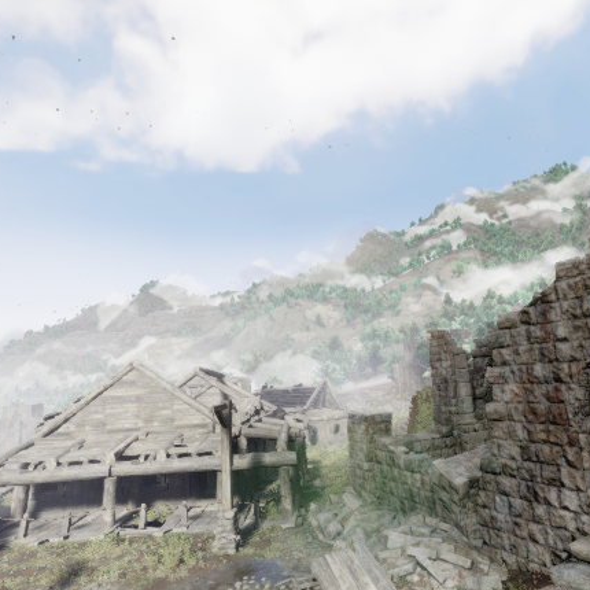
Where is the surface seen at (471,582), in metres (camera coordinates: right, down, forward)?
(4.35, 7.09, 10.13)

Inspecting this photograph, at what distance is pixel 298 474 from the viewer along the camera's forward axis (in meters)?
19.0

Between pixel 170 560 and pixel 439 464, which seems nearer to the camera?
pixel 439 464

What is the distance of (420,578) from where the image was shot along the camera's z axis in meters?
10.7

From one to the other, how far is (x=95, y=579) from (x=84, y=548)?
7.90 feet

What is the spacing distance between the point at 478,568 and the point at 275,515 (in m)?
8.02

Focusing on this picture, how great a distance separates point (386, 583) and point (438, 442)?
895 centimetres

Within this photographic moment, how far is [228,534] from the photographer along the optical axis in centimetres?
1433

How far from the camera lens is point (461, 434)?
58.9 feet

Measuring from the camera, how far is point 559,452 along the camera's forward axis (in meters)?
9.48

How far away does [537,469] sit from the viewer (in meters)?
9.96

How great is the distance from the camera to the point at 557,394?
9.60 meters

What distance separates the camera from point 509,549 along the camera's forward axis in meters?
10.5

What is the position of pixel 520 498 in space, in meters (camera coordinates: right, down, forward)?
(5.70, 5.17, 10.32)

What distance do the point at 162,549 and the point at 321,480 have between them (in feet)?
31.9

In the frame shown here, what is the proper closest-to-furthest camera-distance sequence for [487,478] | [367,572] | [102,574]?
[367,572] < [487,478] < [102,574]

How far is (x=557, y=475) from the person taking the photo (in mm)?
9477

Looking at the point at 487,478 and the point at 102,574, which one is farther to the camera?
the point at 102,574

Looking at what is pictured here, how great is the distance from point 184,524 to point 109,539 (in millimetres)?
2509

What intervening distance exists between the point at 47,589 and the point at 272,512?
7.24 meters

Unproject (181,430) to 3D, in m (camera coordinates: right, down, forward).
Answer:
(-4.87, 6.09, 19.93)

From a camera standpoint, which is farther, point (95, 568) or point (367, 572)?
point (95, 568)

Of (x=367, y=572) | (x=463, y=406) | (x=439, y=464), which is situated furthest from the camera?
(x=463, y=406)
